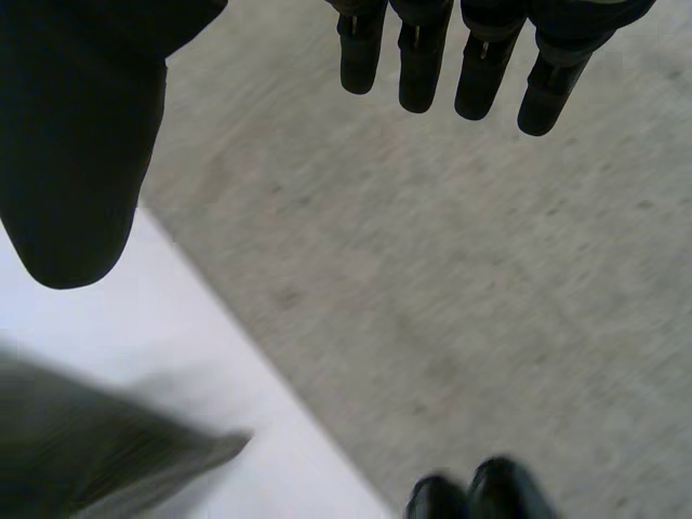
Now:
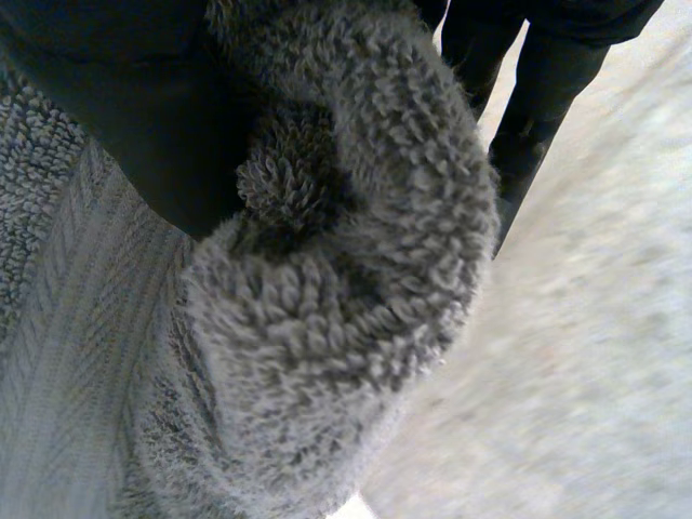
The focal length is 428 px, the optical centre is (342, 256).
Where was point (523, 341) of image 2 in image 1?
[365, 128]
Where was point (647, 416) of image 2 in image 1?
[464, 197]
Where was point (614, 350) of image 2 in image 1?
[447, 137]
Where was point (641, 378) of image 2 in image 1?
[466, 163]
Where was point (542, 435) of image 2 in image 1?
[370, 216]
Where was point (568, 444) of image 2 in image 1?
[392, 223]
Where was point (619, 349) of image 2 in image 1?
[451, 136]
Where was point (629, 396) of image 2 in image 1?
[452, 179]
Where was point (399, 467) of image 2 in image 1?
[239, 249]
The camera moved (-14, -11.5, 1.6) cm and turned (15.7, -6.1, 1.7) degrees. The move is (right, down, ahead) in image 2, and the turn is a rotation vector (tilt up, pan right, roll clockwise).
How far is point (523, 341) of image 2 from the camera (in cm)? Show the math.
In image 1: (365, 128)
Lens distortion: small
Corrected for the turn = (365, 128) rotated by (-15.7, 6.1, -1.7) degrees = (407, 247)
Shift in x = 407 - 523 = -116 px
Pixels from centre = 407 - 342 = 65 px
Depth = (focal length * move right - pixels from centre * move ahead) / shift = (428 * (-14) - 65 * 1.6) / (-116) = (-5992 - 104) / (-116) = -6096 / (-116) = 52.6 cm
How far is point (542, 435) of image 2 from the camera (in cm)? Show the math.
In image 1: (370, 216)
Lens distortion: small
Corrected for the turn = (370, 216) rotated by (-15.7, 6.1, -1.7) degrees = (418, 333)
Shift in x = 418 - 542 = -124 px
Pixels from centre = 418 - 342 = 76 px
Depth = (focal length * move right - pixels from centre * move ahead) / shift = (428 * (-14) - 76 * 1.6) / (-124) = (-5992 - 121.6) / (-124) = -6113.6 / (-124) = 49.3 cm
